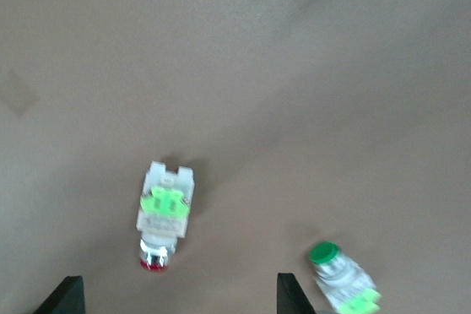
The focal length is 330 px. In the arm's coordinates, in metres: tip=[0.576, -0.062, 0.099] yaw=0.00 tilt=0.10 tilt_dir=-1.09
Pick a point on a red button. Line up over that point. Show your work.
Red button: pixel (160, 214)
Going straight down, the gripper lands at: (184, 220)
Gap right in the image ≈ -0.017 m
Gap up in the image ≈ 0.005 m
Image right, in the arm's axes = (cos(yaw), sin(yaw)) = (cos(0.00), sin(0.00)) = (1.000, 0.000)
Image up, in the arm's axes = (-sin(yaw), cos(yaw)) = (0.000, 1.000)
Move = gap right × image right + gap up × image up = -0.017 × (1.000, 0.000) + 0.005 × (0.000, 1.000) = (-0.017, 0.005) m
New position = tip + move = (0.576, -0.062) + (-0.017, 0.005) = (0.559, -0.057) m
Distance to move = √((-0.017)² + 0.005²) = 0.018 m
Lined up to begin with (within 0.02 m)? 0.018 < 0.02, so yes
